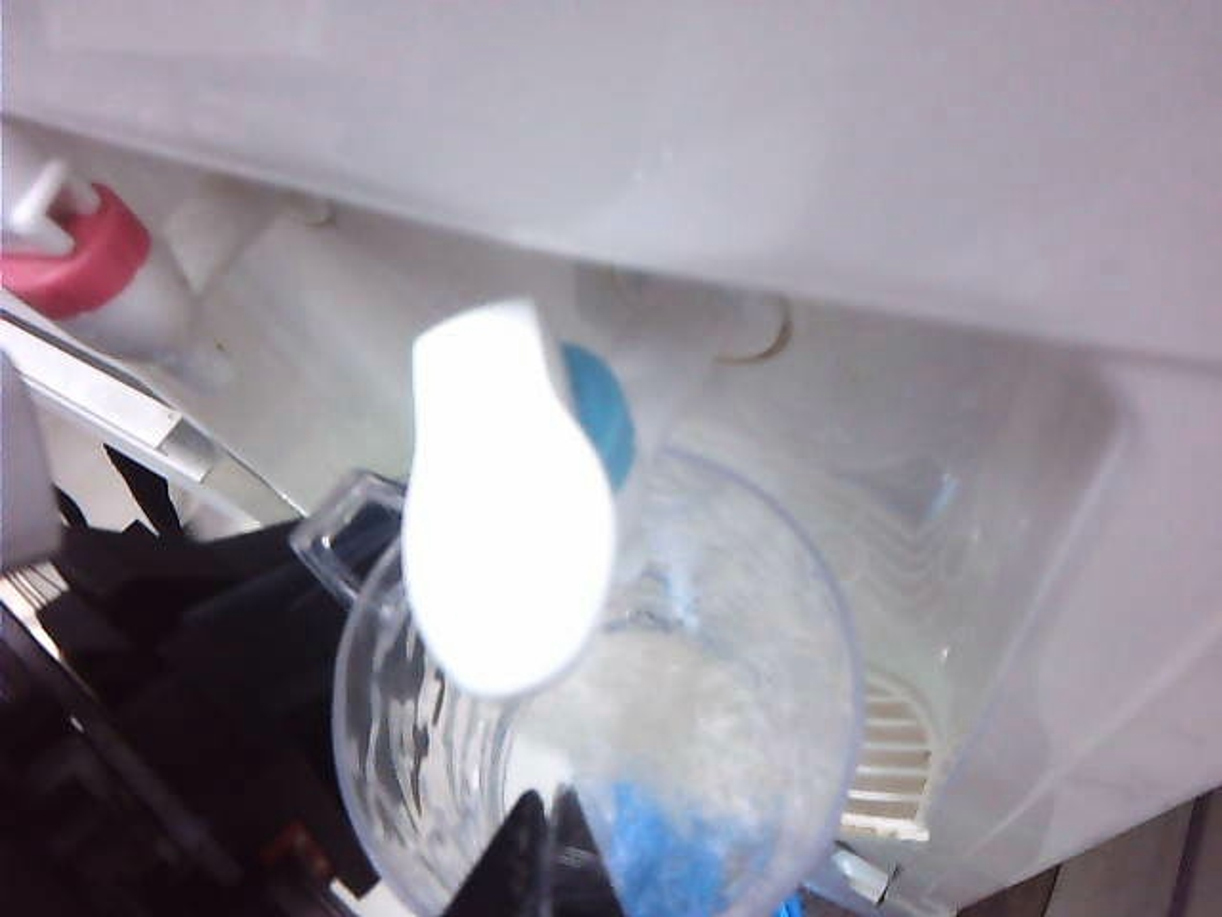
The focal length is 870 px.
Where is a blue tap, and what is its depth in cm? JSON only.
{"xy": [608, 409], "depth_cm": 11.1}
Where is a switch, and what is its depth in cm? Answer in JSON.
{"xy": [506, 501], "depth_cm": 7.9}
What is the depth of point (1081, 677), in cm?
10.6
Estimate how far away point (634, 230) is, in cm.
6.9
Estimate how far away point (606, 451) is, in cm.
11.0
